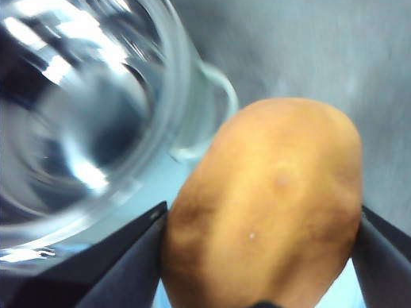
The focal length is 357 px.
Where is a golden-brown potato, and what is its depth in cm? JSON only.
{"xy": [264, 206], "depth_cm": 9.2}
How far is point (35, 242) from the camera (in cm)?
21.6
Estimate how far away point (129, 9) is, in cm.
27.2
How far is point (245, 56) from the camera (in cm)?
38.4
